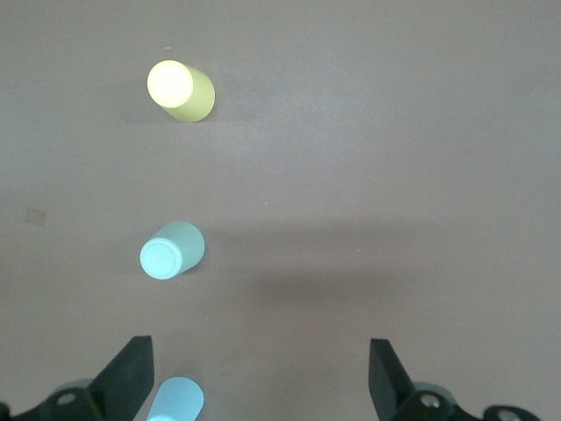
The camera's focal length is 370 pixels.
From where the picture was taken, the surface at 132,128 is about 0.545 m away.
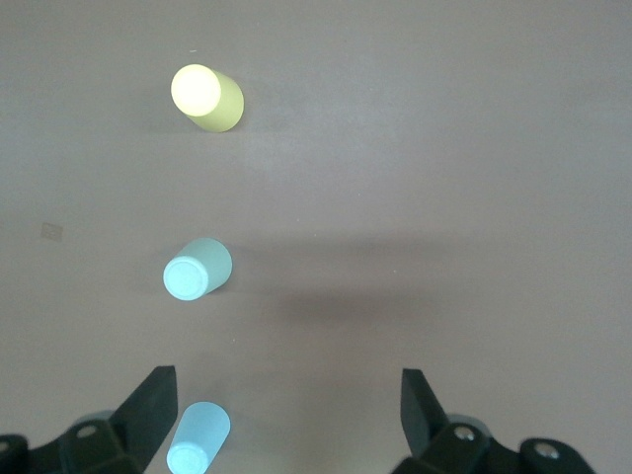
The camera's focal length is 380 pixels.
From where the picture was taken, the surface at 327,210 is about 0.532 m away.
